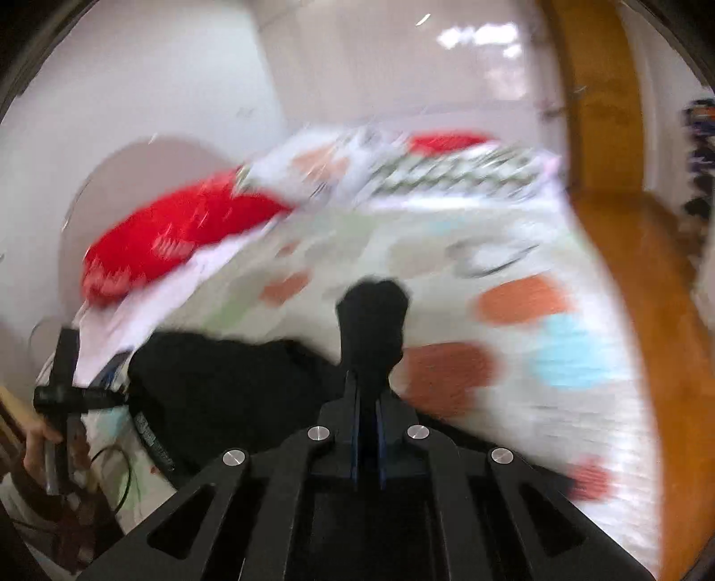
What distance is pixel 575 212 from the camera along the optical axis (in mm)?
1526

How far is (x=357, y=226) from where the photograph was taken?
0.547m

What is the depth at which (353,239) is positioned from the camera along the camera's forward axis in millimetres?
500

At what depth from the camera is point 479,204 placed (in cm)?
52.0

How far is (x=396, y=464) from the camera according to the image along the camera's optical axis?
0.240 feet

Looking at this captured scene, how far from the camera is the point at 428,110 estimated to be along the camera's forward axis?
1598 mm

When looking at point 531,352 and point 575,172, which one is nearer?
point 531,352

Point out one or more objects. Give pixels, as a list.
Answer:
- bunched tuft (373, 313)

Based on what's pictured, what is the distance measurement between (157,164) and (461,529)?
6.707 feet

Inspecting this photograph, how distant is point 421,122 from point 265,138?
4.383ft

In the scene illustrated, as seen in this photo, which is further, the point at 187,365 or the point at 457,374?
the point at 187,365

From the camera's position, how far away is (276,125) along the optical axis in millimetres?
2045

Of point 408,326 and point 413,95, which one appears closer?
point 408,326

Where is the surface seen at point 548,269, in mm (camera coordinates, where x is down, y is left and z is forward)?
(-50, -236, 295)

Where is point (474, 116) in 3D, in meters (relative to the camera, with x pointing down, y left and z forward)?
(-1.364, -0.780, 1.498)

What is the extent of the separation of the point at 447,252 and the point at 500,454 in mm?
354

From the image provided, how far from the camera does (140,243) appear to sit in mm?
656

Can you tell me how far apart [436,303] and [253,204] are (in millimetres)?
690
